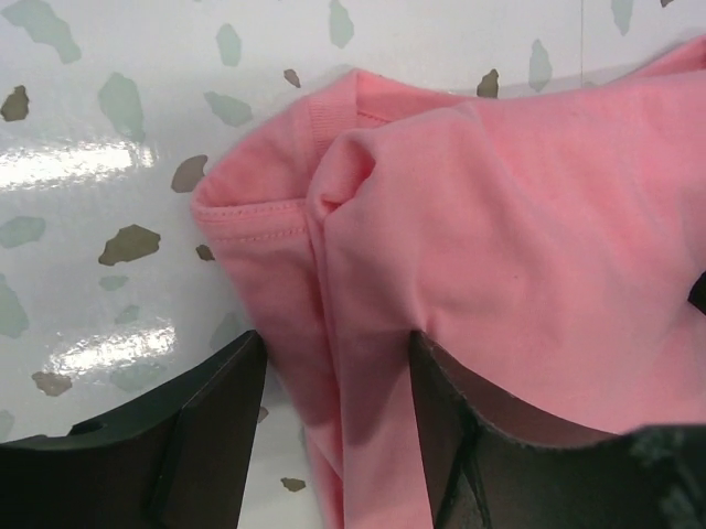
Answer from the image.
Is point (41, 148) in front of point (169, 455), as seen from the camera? nope
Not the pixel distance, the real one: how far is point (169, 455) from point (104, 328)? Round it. 9 centimeters
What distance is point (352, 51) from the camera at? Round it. 14 centimeters
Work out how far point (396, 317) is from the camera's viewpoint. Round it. 14 centimeters
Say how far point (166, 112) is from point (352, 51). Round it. 6 centimeters
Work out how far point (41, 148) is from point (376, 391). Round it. 13 centimeters
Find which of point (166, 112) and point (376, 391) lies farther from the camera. point (376, 391)
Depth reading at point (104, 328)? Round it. 14 centimeters
